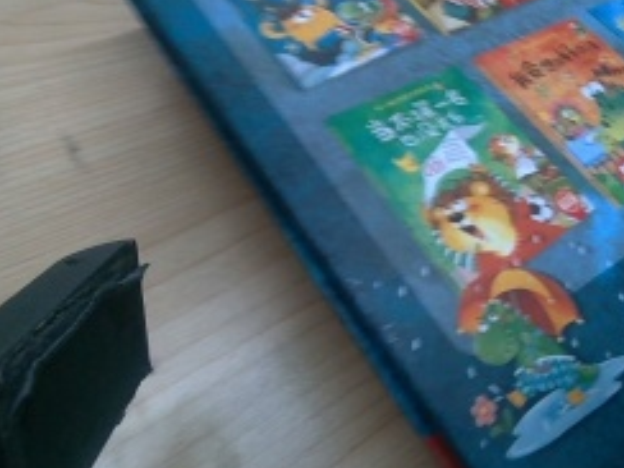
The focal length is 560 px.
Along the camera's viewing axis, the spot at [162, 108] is 182 mm out.
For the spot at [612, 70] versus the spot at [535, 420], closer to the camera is the spot at [535, 420].
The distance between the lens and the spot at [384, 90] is 135 mm.
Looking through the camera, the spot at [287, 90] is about 132 mm away.
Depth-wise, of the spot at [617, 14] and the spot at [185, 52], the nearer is the spot at [185, 52].
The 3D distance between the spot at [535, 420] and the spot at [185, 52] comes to 111 mm.
